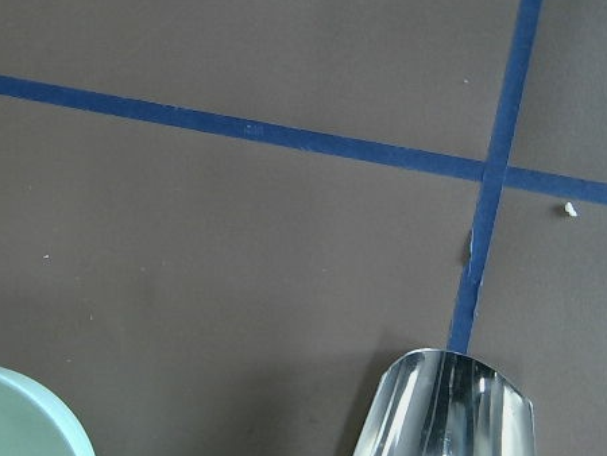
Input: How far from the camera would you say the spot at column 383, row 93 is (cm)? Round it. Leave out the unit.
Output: 31
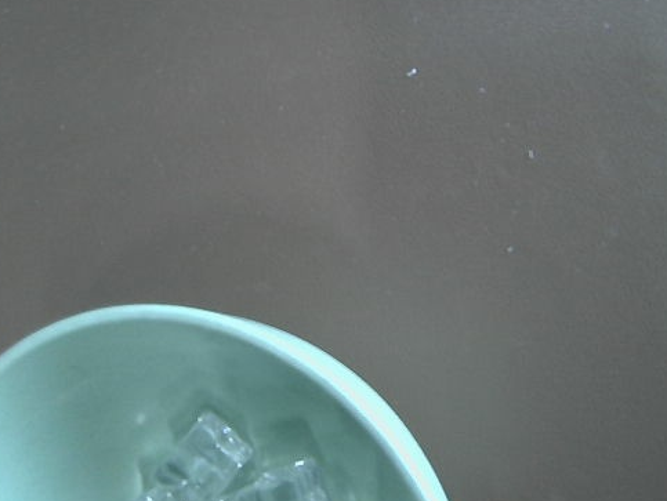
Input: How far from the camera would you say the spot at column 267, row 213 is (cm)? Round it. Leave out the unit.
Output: 19
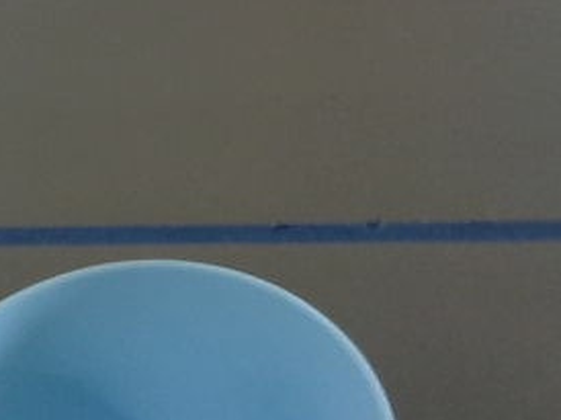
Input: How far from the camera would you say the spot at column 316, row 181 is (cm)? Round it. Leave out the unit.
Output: 33
